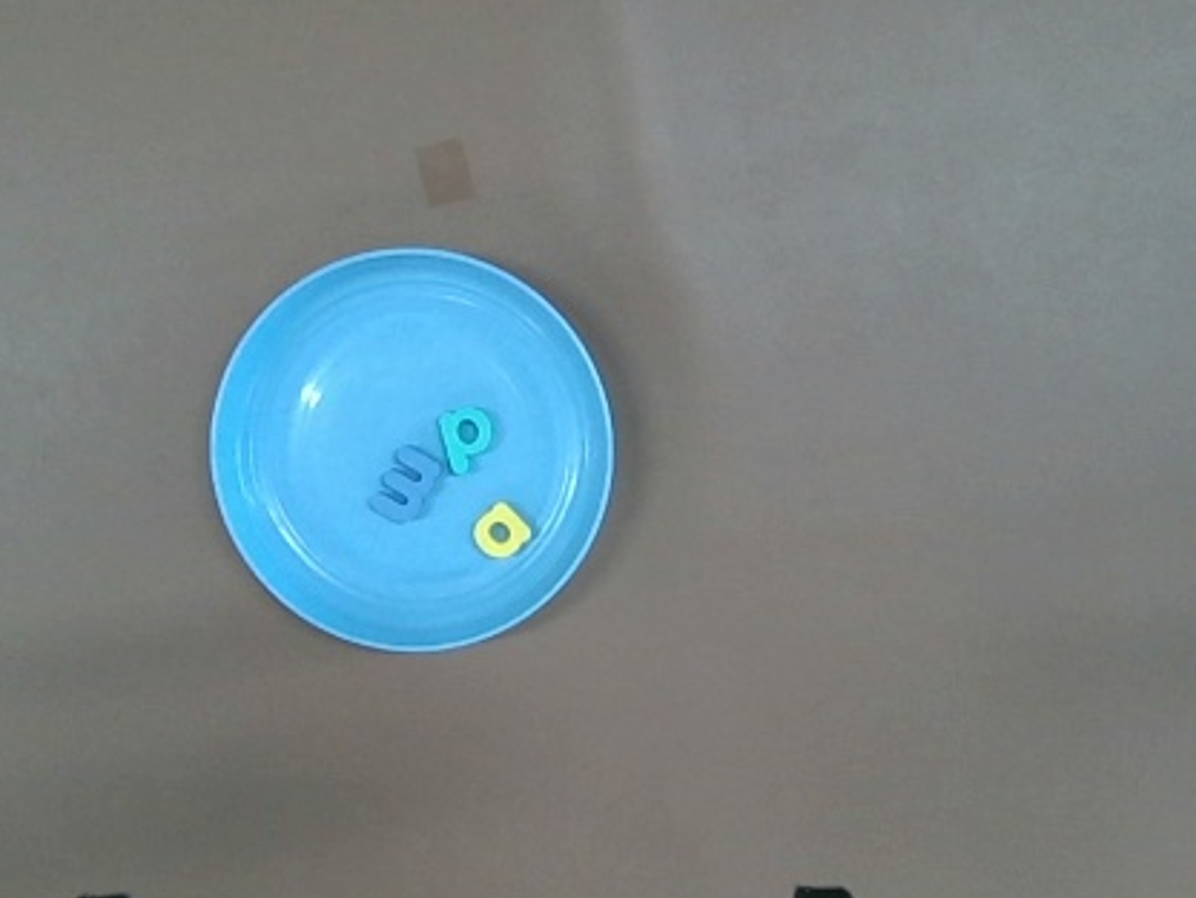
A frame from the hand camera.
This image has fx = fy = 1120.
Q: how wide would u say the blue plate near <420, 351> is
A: approx. 20 cm
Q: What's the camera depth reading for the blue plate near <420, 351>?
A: approx. 56 cm
